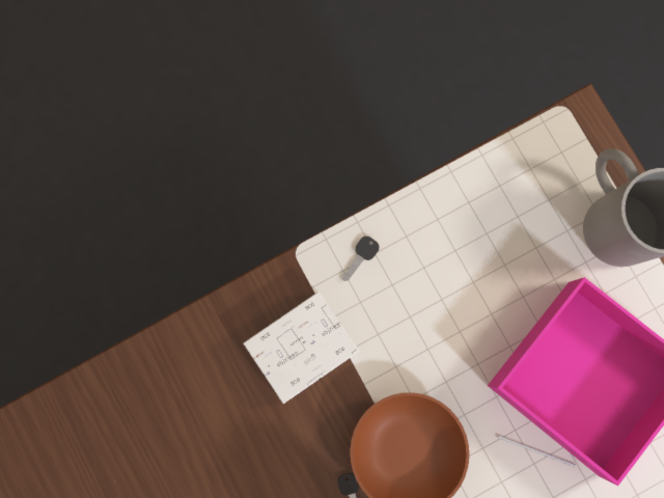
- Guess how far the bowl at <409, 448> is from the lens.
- Approximately 75.7 centimetres
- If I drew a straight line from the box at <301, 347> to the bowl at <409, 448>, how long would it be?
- Approximately 14.5 centimetres
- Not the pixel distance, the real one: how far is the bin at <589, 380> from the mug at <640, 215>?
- Approximately 17.4 centimetres
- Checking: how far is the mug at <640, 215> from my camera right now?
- Approximately 78.4 centimetres
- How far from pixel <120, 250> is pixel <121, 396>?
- Approximately 70.2 centimetres
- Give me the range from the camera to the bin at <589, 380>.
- Approximately 76.5 centimetres
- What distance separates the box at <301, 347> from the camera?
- Approximately 75.1 centimetres
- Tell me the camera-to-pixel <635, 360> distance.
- Approximately 76.7 centimetres
